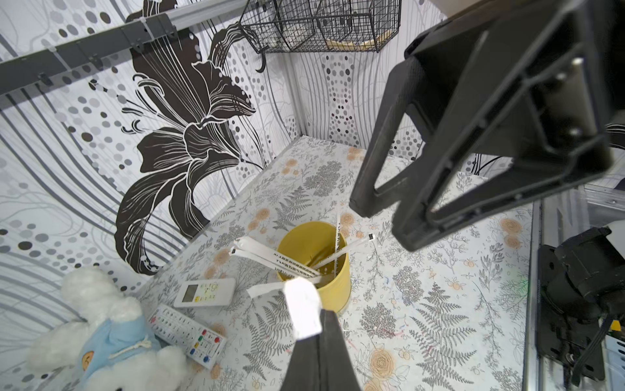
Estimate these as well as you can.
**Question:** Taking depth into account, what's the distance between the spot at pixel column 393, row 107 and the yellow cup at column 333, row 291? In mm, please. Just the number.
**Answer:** 264

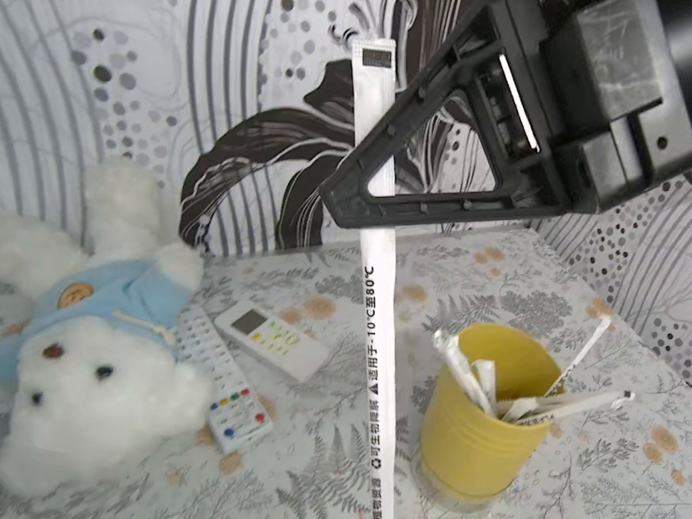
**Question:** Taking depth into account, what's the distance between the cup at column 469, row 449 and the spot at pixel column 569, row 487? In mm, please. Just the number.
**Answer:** 214

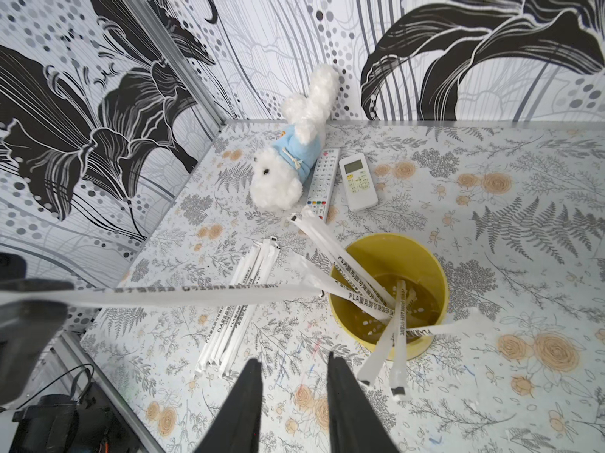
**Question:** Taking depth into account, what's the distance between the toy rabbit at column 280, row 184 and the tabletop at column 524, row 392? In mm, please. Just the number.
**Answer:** 439

